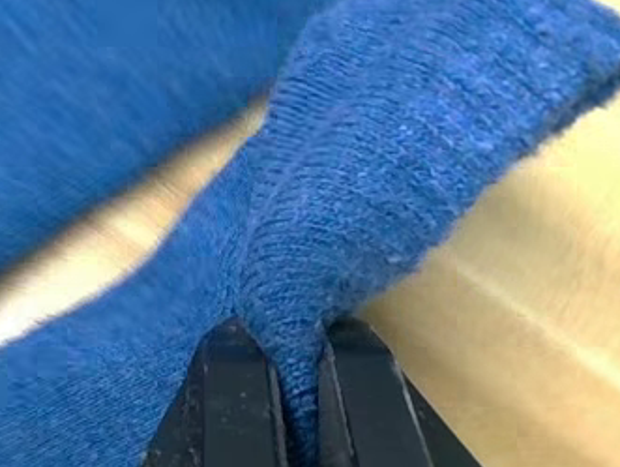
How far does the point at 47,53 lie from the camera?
5.33 inches

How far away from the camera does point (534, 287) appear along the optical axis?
17.6 centimetres

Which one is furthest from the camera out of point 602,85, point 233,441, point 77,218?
point 77,218

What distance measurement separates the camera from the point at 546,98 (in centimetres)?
9.1

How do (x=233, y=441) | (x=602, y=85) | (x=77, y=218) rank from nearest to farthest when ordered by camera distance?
(x=233, y=441) → (x=602, y=85) → (x=77, y=218)

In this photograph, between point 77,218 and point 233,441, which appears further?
point 77,218

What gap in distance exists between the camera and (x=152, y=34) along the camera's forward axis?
0.14 metres

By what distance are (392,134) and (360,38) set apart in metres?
0.02

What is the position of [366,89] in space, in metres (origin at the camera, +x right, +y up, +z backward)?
(0.007, 0.018, -0.096)

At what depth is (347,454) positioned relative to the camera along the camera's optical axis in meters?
0.07

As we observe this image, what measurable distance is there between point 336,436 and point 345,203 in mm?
28

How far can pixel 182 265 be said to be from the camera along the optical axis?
11.9cm

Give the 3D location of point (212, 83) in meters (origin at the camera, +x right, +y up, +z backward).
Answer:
(-0.020, 0.030, -0.147)

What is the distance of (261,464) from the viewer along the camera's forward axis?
0.219ft

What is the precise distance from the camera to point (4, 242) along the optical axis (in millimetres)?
129

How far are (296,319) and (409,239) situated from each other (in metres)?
0.02

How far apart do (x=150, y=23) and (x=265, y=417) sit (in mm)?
96

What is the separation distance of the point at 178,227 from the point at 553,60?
0.210 ft

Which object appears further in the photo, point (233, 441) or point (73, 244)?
point (73, 244)

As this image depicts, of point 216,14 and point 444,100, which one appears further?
point 216,14

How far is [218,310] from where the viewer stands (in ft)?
0.36

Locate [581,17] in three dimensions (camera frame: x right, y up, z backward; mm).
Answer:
(33, 26, -94)

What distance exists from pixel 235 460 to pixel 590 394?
0.12 meters
